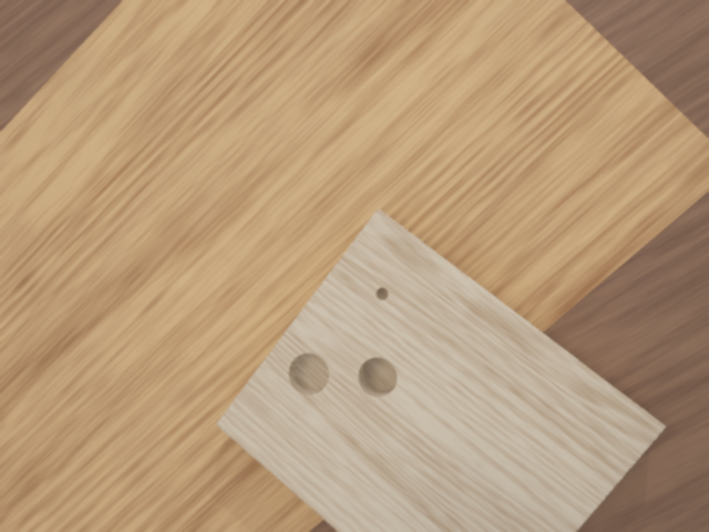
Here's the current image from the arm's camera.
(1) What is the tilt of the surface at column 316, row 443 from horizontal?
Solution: roughly 0°
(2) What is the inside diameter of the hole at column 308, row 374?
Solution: roughly 2 centimetres
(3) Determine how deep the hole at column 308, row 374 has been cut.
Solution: roughly 1 centimetre
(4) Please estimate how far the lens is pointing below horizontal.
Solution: roughly 79°
